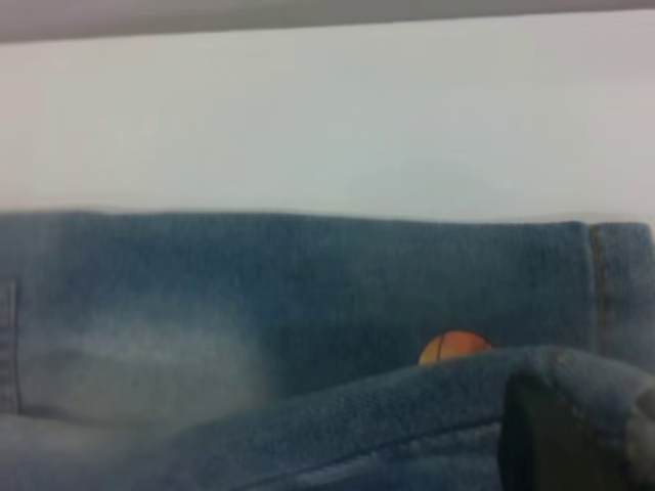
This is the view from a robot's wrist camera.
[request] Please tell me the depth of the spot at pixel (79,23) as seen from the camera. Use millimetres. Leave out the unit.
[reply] 397
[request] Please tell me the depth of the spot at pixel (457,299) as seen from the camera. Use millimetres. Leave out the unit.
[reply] 237
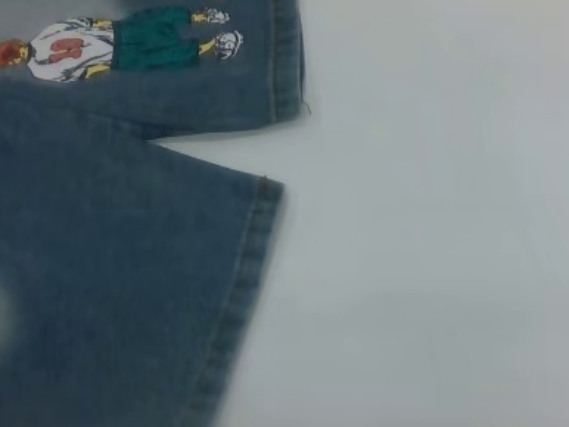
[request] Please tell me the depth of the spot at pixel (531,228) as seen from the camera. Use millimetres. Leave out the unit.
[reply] 478
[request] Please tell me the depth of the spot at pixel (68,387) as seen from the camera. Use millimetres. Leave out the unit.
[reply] 457
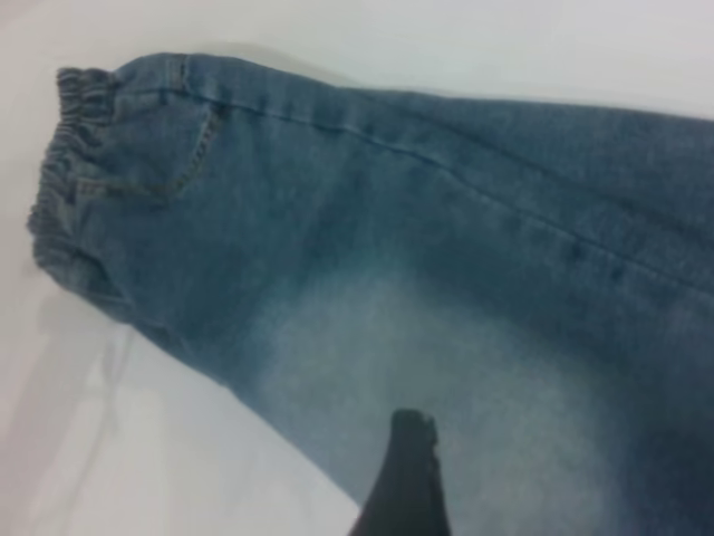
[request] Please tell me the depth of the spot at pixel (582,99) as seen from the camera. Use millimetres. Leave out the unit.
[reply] 279
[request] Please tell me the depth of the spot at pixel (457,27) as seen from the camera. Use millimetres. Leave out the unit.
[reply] 322
